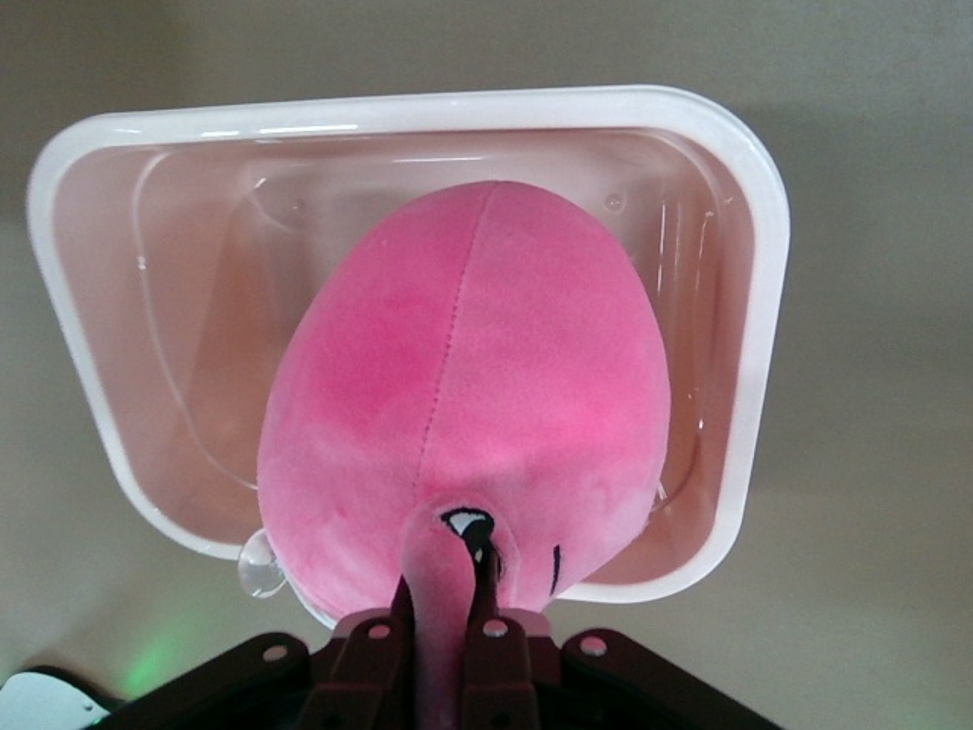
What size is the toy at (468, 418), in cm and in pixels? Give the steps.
Real size ≈ 14.9 cm
Opposite edges: (300, 593), (625, 257)
Apparent size = √((625 - 300)² + (593 - 257)²) = 467 px
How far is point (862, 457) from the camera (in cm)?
39.1
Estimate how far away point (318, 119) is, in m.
0.23
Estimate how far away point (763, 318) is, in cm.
22.4
